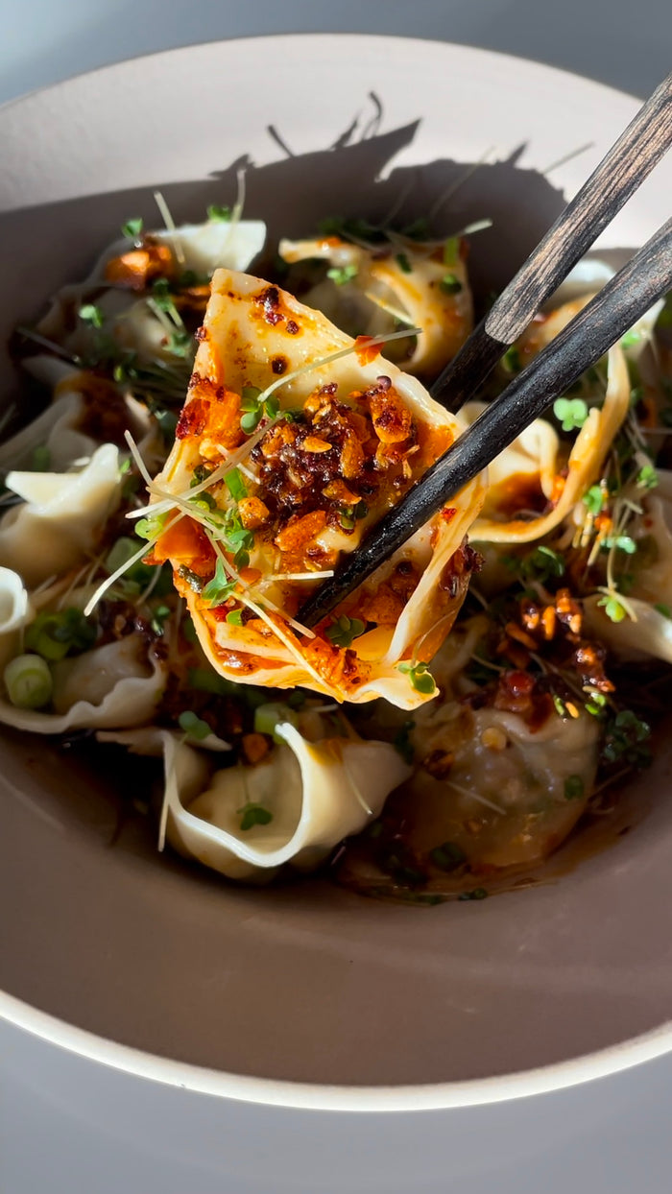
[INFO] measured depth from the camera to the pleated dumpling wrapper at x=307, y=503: 21.0 cm
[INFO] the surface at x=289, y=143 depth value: 26.3 cm
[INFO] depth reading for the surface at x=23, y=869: 22.0 cm
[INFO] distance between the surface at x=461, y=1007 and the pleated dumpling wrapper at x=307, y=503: 8.4 cm
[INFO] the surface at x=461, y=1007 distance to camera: 21.1 cm
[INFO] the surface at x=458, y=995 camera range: 21.2 cm
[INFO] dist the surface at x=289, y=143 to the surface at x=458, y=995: 16.5 cm
